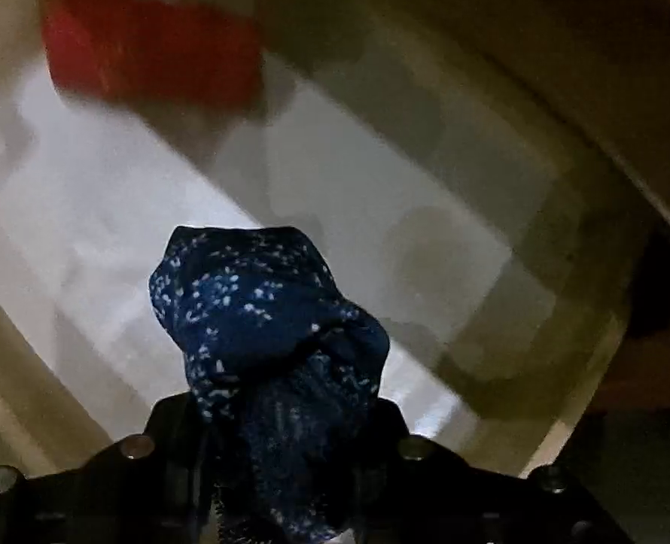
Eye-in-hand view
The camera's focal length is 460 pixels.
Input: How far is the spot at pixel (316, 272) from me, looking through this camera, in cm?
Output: 10.2cm
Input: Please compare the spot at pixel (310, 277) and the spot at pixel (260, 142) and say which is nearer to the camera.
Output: the spot at pixel (310, 277)
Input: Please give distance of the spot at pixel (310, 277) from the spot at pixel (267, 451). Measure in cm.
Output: 3.8cm
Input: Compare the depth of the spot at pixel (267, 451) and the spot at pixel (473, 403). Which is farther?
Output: the spot at pixel (473, 403)
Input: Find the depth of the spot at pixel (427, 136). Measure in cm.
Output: 25.0cm
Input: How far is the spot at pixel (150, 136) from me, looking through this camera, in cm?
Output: 23.0cm
